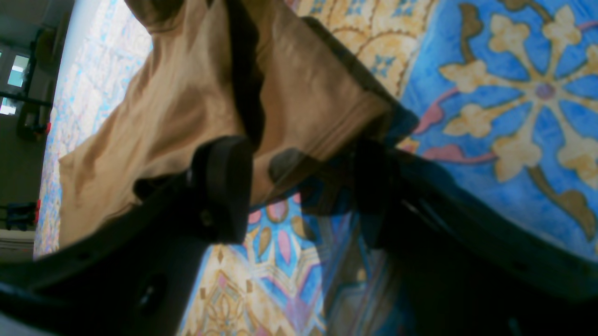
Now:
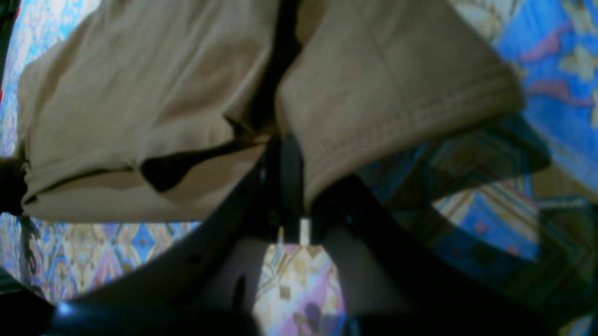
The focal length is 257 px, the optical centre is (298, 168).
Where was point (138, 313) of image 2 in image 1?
on the gripper
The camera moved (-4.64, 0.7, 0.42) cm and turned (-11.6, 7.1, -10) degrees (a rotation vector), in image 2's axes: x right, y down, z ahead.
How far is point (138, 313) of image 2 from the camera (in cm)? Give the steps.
Same point in image 1: it moves with the camera, so can't triangulate
Depth ~ 3.9 cm
